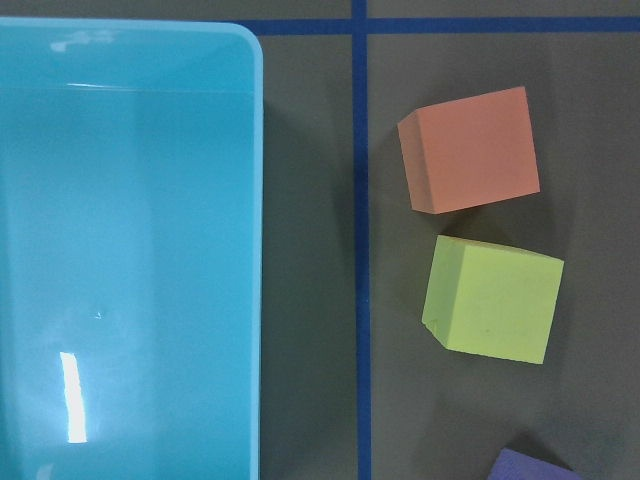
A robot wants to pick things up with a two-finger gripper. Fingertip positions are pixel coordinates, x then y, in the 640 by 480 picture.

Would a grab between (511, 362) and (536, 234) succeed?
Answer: Yes

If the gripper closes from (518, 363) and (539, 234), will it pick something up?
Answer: Yes

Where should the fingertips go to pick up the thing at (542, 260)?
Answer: [[479, 359], [500, 227]]

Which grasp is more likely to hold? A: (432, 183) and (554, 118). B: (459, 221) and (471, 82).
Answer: B

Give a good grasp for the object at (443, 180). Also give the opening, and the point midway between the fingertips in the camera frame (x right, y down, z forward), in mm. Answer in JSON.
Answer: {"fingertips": [[441, 223], [481, 84]], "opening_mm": 89, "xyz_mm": [89, -55, 293]}

